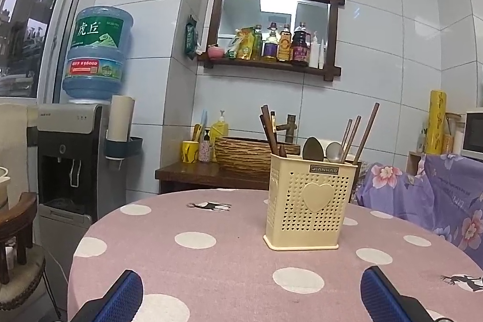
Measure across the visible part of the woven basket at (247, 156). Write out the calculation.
Real span ~ 13.7 cm
Edge pixels: (240, 172), (244, 138)
Apparent span = sqrt((244 - 240)**2 + (172 - 138)**2) = 34 px
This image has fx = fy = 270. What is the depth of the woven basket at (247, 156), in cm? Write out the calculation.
Depth = focal length * real span / apparent span = 270 * 13.7 / 34 = 108.8 cm
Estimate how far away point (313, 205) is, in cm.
43.7
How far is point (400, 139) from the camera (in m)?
1.400
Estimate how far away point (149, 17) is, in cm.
96.1
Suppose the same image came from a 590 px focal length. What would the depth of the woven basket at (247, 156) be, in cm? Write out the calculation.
Depth = focal length * real span / apparent span = 590 * 13.7 / 34 = 237.7 cm
